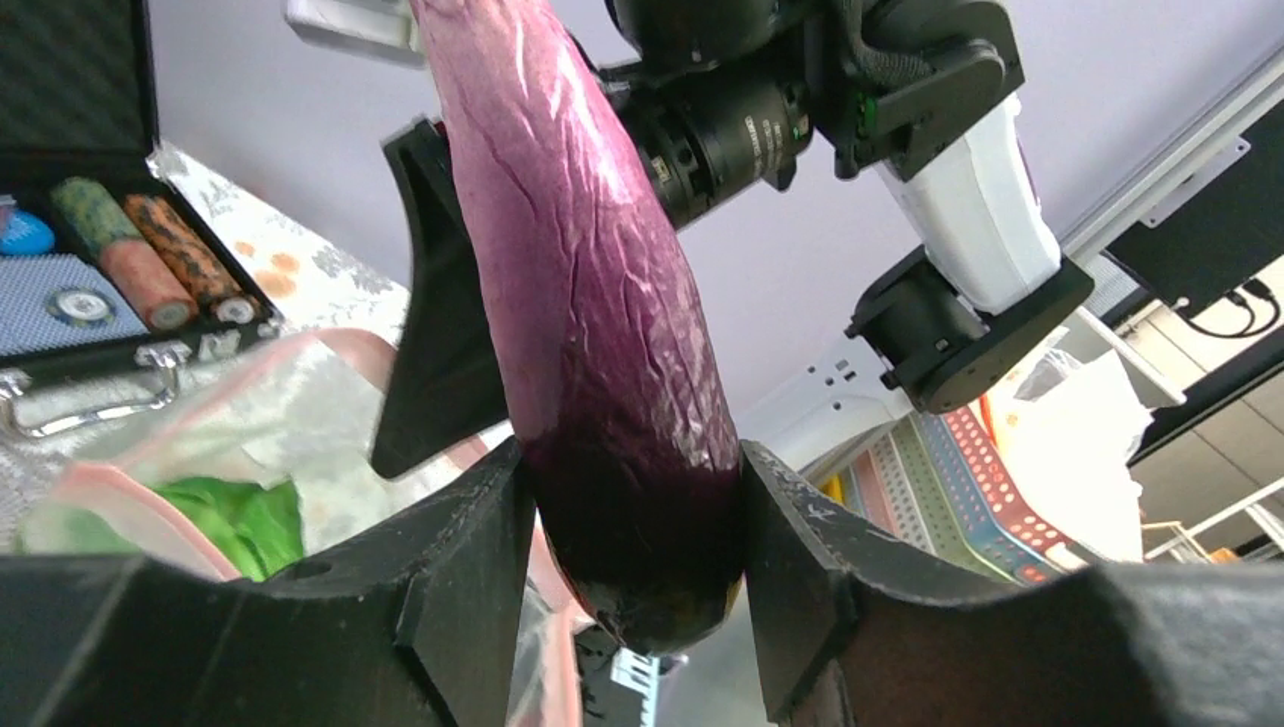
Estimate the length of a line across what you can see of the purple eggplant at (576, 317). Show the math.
Actual span ≈ 3.9 cm
Endpoints: (492, 338), (695, 288)
Span in the image = sqrt((695 - 492)^2 + (338 - 288)^2) = 209 px
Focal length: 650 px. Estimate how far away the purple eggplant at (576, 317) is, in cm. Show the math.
Depth = focal length * actual span / span in the image = 650 * 3.9 / 209 = 12.1 cm
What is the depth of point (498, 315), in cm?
12.1
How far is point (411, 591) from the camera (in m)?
0.069
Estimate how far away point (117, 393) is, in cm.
47.7
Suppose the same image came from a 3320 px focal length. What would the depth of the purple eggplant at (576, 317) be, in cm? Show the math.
Depth = focal length * actual span / span in the image = 3320 * 3.9 / 209 = 62.0 cm
